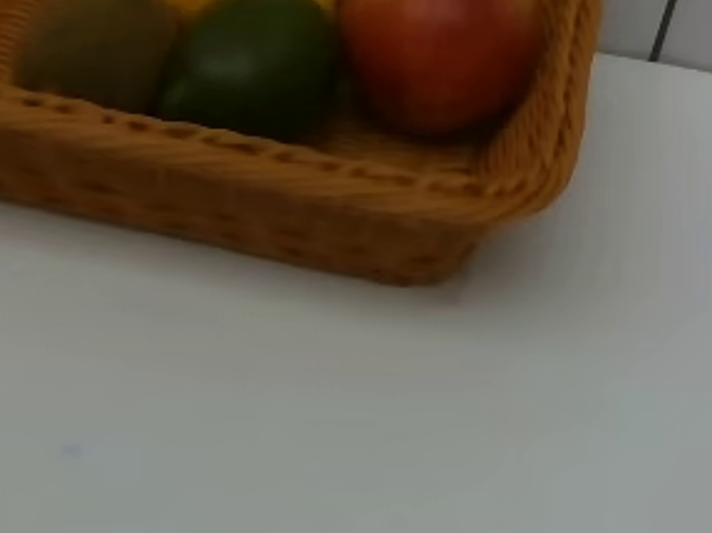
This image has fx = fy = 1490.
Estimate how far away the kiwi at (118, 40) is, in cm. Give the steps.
True span ≈ 4.9 cm
Edges: (36, 22), (167, 51)
Apparent span = √((167 - 36)² + (51 - 22)²) = 134 px
Distance from the camera = focal length · true span / apparent span = 1490 · 4.9 / 134 = 54.5 cm
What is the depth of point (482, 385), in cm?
53.3
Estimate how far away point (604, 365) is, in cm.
54.6
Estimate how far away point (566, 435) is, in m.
0.52
